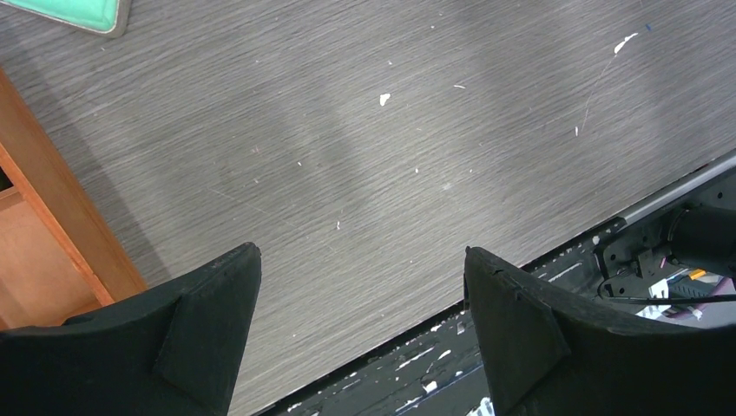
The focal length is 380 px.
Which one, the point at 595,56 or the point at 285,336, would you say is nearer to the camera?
the point at 285,336

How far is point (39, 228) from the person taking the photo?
0.810 feet

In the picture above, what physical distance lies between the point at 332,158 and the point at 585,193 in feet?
0.80

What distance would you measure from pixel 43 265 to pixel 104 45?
6.04 inches

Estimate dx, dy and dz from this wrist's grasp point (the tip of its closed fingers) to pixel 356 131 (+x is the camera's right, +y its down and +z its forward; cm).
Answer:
(-0.7, -7.9, 14.2)

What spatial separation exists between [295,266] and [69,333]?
0.24 metres

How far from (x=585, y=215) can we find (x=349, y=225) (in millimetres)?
232

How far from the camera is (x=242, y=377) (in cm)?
30.4

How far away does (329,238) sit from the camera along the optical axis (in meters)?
0.30

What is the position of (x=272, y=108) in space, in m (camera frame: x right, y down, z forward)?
(-0.069, -0.074, 0.274)

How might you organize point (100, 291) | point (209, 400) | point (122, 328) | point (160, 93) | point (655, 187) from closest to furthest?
point (122, 328) < point (209, 400) < point (100, 291) < point (160, 93) < point (655, 187)

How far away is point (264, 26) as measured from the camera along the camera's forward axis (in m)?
0.26

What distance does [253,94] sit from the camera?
0.882ft

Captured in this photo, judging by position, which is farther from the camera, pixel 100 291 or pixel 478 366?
pixel 478 366

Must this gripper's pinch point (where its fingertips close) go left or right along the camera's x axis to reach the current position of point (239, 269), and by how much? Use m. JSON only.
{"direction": "left", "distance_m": 0.040}

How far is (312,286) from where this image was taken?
305 millimetres

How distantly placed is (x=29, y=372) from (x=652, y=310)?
50.1 cm

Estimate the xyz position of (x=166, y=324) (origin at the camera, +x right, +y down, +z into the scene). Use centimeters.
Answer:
(-4.3, 2.4, 7.9)

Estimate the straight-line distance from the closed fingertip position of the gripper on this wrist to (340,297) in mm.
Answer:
174

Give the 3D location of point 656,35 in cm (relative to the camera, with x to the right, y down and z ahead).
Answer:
(26.8, -16.3, 34.4)

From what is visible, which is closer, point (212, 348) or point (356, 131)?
point (212, 348)

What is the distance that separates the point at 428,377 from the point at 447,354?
27 millimetres

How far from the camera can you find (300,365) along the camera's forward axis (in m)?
0.32

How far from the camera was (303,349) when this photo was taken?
12.32 inches

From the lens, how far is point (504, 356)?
107 millimetres

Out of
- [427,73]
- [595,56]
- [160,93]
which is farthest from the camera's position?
[595,56]

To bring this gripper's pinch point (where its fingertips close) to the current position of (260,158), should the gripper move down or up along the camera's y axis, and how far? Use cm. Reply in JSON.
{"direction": "up", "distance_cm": 5.7}
